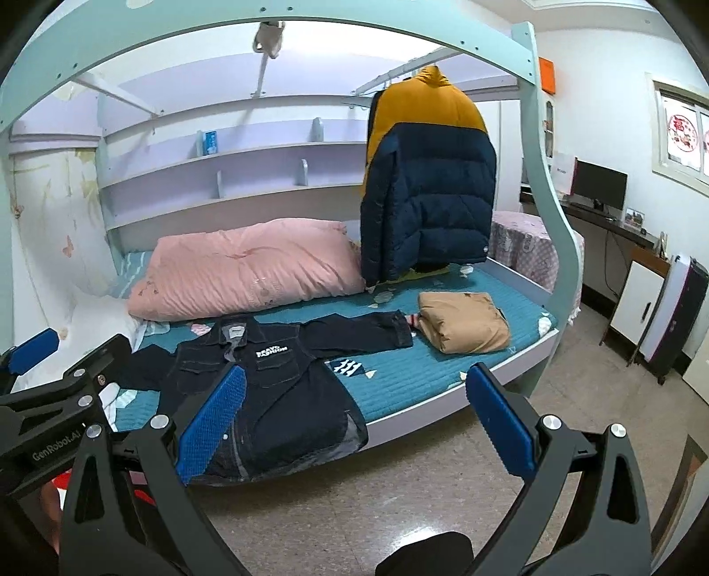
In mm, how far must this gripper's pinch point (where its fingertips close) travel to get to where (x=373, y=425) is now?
604

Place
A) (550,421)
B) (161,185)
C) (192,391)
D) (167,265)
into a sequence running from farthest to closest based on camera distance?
(161,185) → (167,265) → (192,391) → (550,421)

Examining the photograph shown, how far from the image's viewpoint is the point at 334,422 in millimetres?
606

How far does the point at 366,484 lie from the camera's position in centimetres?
80.6

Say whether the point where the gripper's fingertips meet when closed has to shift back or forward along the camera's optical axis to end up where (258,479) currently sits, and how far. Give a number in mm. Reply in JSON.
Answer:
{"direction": "forward", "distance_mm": 393}

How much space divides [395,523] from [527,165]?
142.8 cm

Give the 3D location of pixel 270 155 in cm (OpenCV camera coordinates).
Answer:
(-44.7, -72.3, 131.6)

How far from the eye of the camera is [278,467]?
0.54 m

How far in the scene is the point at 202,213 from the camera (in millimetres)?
1308

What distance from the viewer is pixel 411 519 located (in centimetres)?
66.3

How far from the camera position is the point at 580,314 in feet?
5.44

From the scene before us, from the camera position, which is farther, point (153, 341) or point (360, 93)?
point (360, 93)

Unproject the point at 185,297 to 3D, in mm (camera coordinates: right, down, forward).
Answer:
(-632, 33, 899)

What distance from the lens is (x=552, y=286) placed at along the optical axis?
3.419 feet

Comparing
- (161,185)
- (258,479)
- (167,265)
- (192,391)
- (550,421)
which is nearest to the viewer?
(550,421)

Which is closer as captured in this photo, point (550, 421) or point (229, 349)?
point (550, 421)

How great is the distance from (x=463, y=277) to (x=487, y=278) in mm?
127

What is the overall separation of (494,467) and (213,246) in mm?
1487

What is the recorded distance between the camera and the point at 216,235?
1.19 metres

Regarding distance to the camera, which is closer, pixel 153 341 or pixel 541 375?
pixel 153 341

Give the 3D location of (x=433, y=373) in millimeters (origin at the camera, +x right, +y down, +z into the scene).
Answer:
(228, 243, 742)

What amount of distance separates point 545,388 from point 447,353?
32.74 inches

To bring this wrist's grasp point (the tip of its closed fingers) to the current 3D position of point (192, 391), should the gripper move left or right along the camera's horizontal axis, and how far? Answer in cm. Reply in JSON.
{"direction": "left", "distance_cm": 45.7}

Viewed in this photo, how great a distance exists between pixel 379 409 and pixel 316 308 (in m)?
0.53

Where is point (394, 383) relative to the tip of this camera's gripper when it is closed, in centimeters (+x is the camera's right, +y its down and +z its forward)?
(11.0, 22.3, 58.9)

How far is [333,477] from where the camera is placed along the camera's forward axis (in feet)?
2.74

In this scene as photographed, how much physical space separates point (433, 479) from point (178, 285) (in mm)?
1198
